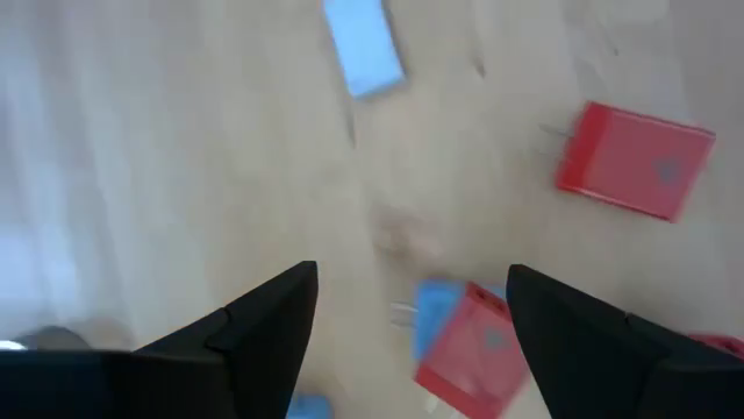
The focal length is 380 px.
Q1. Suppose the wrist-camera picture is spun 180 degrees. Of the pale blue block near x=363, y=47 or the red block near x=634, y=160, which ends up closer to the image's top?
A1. the red block

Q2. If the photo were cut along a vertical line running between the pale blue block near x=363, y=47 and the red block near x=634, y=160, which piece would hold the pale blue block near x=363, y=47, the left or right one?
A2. left

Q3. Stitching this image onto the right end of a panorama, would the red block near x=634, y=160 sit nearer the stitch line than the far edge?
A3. no

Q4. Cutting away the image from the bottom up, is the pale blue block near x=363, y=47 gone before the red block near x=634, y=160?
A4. no

